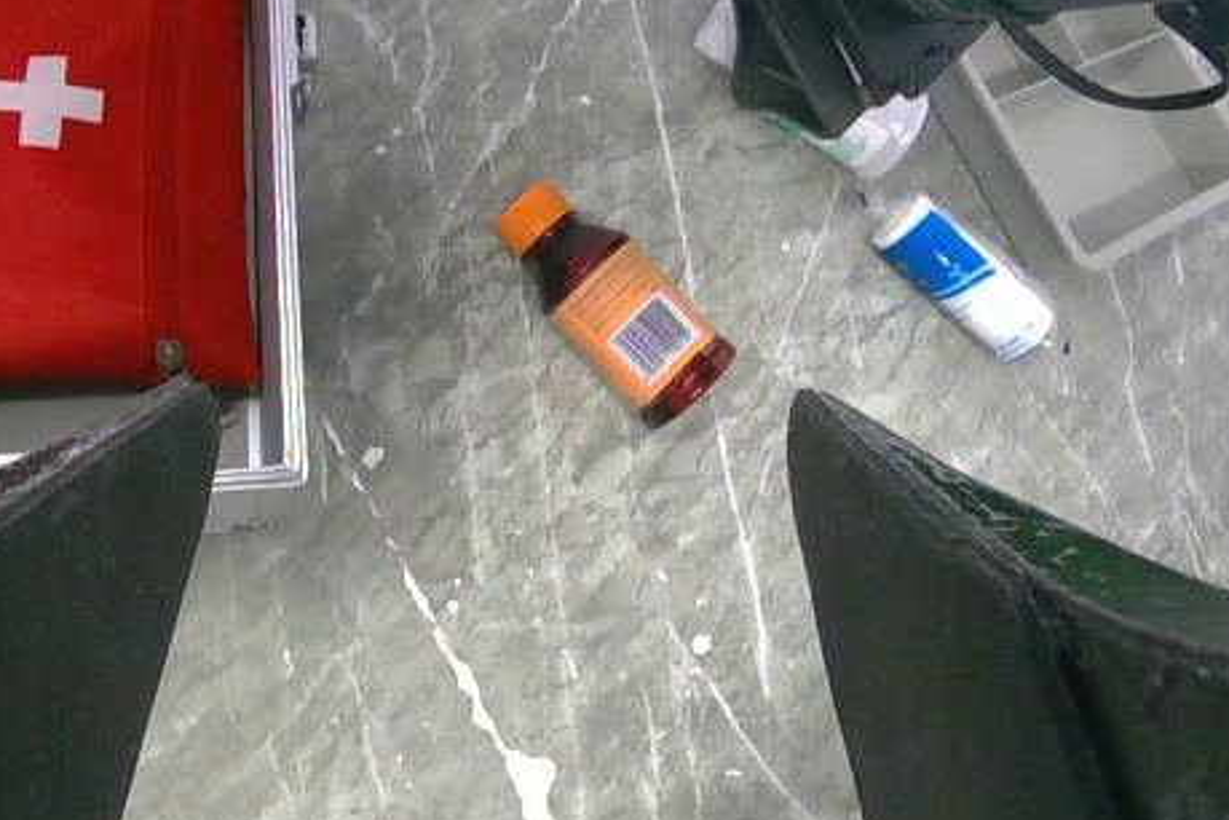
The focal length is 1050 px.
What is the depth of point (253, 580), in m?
0.355
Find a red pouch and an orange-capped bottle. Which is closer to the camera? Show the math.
Red pouch: at (41, 143), depth ≈ 33.6 cm
Orange-capped bottle: at (606, 293), depth ≈ 38.1 cm
Compare the depths: 33.6 < 38.1
Answer: red pouch
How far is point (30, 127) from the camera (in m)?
0.337
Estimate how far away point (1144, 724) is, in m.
0.060
